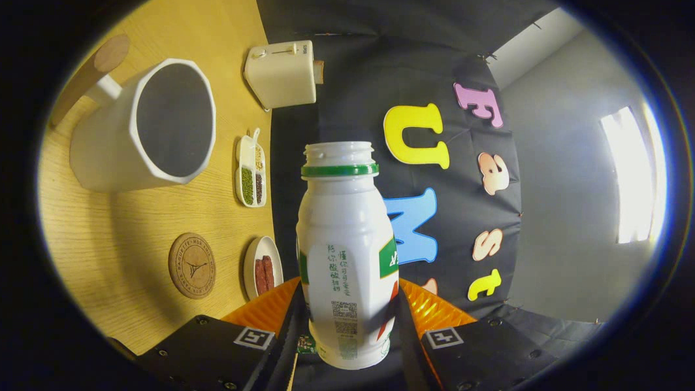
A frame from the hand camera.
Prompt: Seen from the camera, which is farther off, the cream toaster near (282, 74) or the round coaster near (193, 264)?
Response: The cream toaster.

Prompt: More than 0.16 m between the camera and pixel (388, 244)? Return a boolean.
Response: False

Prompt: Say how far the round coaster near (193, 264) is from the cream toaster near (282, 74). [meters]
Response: Approx. 0.494 m.

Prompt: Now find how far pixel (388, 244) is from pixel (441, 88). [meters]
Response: Approx. 1.054 m.

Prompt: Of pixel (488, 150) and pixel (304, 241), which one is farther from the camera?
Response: Pixel (488, 150).

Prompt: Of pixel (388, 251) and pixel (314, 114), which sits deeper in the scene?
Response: Pixel (314, 114).

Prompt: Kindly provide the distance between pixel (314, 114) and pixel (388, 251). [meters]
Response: Approx. 0.808 m.

